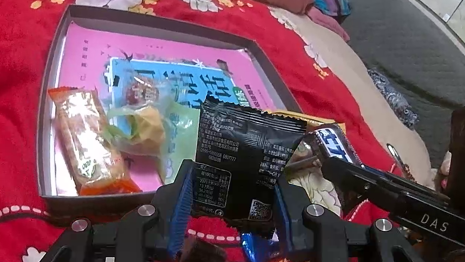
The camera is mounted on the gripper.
Question: Spin the picture half a turn in its own plane. Which side of the brown snack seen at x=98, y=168 is the black snack packet seen at x=245, y=146 on then, left or right?
Answer: left

Question: Pick the item nearer the photo's right edge: the brown snack or the black snack packet seen at x=245, y=146?
Answer: the black snack packet

